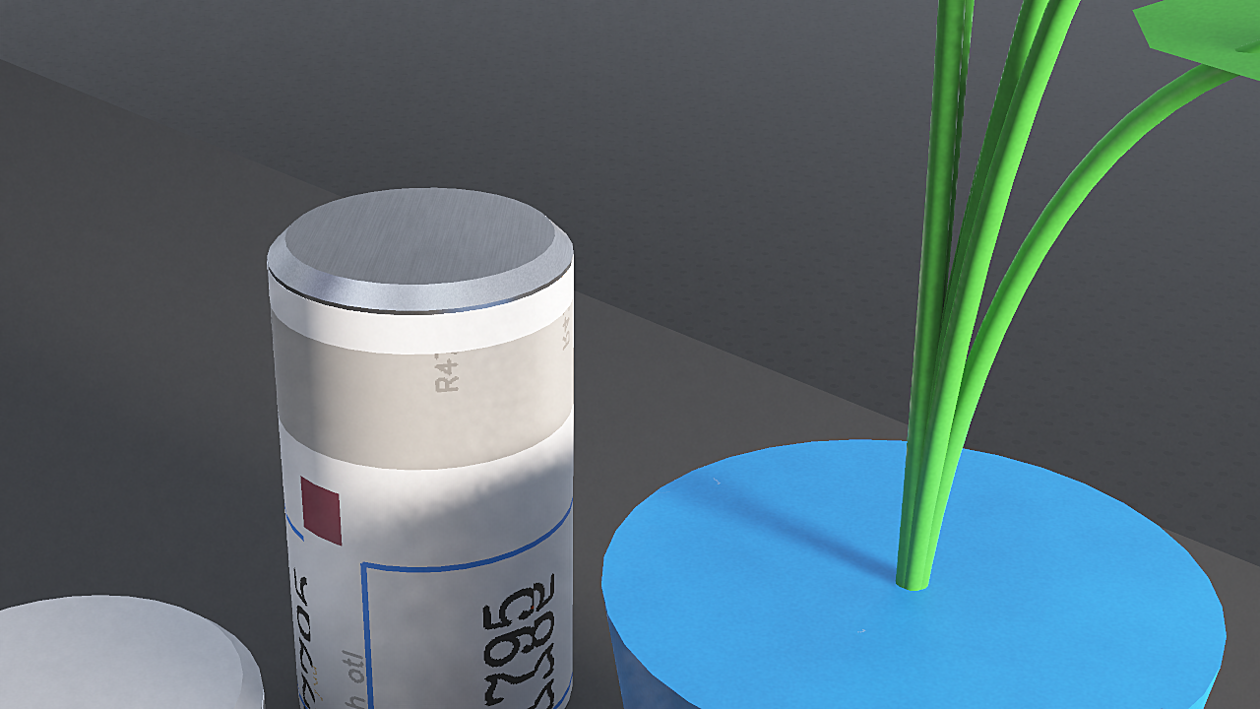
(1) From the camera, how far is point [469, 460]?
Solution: About 38.1 cm
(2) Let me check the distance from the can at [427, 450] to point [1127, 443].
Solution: About 217.2 cm
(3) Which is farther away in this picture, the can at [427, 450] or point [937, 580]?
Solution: The can at [427, 450]
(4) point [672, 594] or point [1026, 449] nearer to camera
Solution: Point [672, 594]
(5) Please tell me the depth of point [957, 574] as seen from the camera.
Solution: About 31.8 cm
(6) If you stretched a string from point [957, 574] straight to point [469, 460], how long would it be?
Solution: About 11.2 cm
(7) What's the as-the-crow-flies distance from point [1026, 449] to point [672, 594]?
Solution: About 216.3 cm
